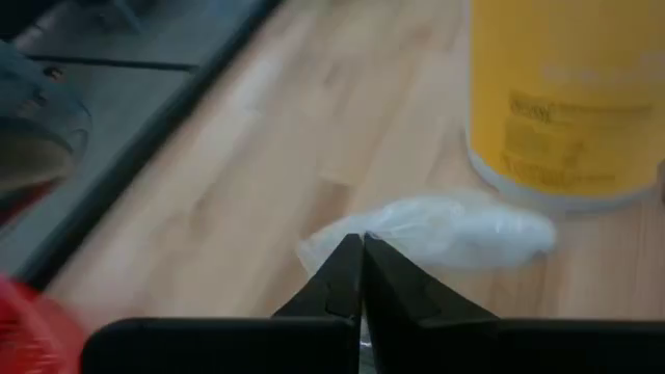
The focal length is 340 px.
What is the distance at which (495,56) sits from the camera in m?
0.14

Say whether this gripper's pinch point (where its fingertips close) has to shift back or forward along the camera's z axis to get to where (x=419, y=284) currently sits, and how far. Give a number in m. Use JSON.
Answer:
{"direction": "back", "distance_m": 0.039}

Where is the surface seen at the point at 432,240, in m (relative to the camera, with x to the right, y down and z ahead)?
(0.058, 0.030, 0.198)

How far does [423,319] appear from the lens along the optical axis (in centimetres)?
5.8

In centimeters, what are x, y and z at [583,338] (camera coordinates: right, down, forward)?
(2.6, 1.6, 3.5)

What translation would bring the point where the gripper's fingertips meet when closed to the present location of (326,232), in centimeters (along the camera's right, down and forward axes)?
(-1.5, 0.9, 11.8)

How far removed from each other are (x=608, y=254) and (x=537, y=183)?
49 mm

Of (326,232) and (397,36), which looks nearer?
(326,232)

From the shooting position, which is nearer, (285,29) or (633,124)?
(633,124)

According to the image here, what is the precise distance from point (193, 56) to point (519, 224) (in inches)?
100.64

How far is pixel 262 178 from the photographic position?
0.28 metres

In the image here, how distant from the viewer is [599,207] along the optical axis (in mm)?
174

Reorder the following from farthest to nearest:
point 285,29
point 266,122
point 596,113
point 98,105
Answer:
point 98,105, point 285,29, point 266,122, point 596,113

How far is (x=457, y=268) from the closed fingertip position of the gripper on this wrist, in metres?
0.10

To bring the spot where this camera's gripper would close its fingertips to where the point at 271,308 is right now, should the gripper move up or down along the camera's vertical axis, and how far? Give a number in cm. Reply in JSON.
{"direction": "down", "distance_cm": 5.5}

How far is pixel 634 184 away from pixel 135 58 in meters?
3.14

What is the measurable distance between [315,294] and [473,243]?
14.9cm

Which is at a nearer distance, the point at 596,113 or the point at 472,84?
the point at 596,113

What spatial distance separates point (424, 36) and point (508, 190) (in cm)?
18.5

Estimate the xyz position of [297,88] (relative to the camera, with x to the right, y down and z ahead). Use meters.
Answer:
(-0.036, -0.099, 0.328)

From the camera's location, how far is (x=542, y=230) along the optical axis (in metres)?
0.18

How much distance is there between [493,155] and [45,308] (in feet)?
1.02

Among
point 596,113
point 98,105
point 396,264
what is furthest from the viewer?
point 98,105

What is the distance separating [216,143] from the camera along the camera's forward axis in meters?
0.32

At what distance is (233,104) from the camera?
34.9 centimetres

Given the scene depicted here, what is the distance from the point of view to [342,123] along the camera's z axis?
0.924 feet

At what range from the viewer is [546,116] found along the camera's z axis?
138 mm
